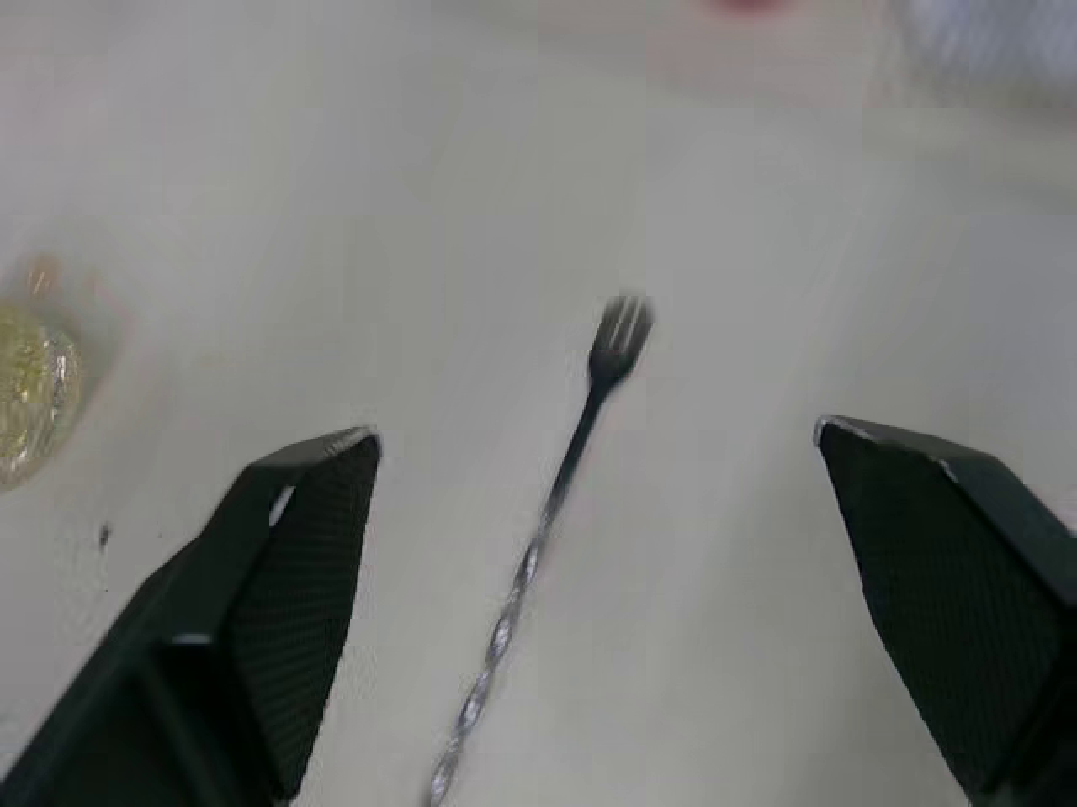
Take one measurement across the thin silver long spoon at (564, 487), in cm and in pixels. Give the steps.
Real size ~ 13.4 cm
Edge pixels: (474, 728), (636, 296)
Apparent size = sqrt((636 - 474)**2 + (728 - 296)**2) = 461 px
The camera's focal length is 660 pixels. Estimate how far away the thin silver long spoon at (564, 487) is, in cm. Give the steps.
Distance = focal length * real size / apparent size = 660 * 13.4 / 461 = 19.2 cm
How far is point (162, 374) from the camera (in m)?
0.231
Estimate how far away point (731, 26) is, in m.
0.232
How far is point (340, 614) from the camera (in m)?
0.083
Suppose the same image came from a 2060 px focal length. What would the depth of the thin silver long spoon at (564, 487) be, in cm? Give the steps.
Distance = focal length * real size / apparent size = 2060 * 13.4 / 461 = 59.9 cm
